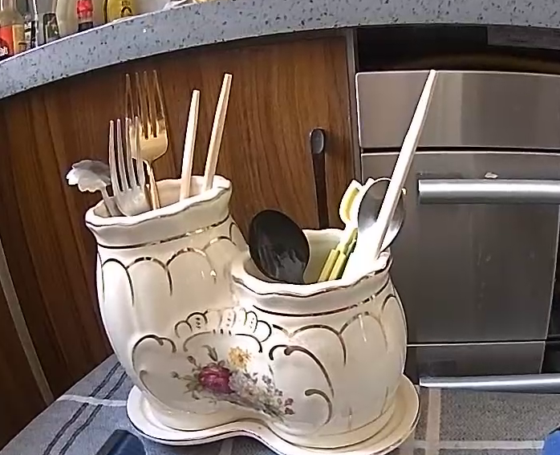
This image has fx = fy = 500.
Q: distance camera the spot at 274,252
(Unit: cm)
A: About 26.3 cm.
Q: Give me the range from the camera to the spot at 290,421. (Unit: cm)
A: Looks like 23.9 cm.
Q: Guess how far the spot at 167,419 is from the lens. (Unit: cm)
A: Approximately 27.7 cm.
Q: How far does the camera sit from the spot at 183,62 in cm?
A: Somewhere near 47.2 cm.
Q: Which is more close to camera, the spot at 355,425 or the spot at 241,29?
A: The spot at 355,425 is in front.
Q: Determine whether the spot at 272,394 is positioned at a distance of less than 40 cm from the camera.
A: Yes.
